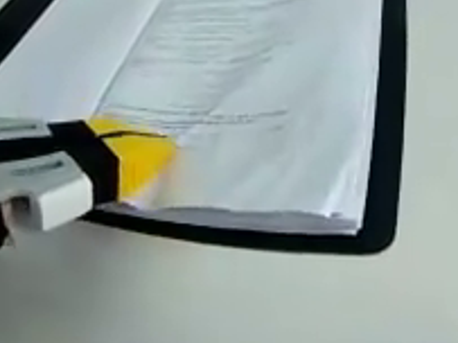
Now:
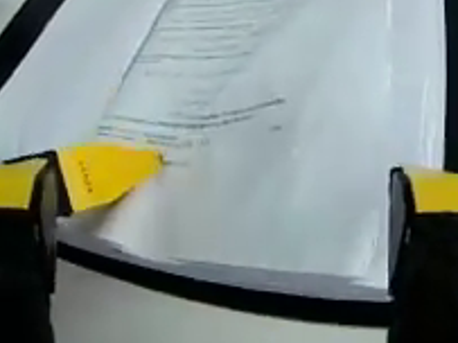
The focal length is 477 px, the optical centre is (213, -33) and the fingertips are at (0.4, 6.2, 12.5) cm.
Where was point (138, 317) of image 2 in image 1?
[150, 258]
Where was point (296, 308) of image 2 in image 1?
[282, 242]
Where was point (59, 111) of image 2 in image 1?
[52, 100]
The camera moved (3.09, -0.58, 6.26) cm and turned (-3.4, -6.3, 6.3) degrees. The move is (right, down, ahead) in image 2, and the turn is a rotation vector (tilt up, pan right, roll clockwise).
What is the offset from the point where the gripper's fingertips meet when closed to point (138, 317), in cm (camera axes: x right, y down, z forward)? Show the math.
In image 1: (150, 258)
Lens distortion: too large to triangulate
Estimated depth ≈ 15.7 cm
Right of the camera ≈ -3.1 cm
Down from the camera ≈ 14.5 cm
From the fingertips = (right, down, depth) - fingertips = (-3.1, 14.5, 15.7) - (0.4, 6.2, 12.5) = (-3.5, 8.3, 3.2) cm
Between the fingers? no
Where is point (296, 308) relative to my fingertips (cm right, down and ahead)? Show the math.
In image 1: (282, 242)
Lens distortion: too large to triangulate
Estimated depth ≈ 13.2 cm
Right of the camera ≈ 2.9 cm
Down from the camera ≈ 11.7 cm
From the fingertips = (right, down, depth) - fingertips = (2.9, 11.7, 13.2) - (0.4, 6.2, 12.5) = (2.5, 5.5, 0.7) cm
Between the fingers? no
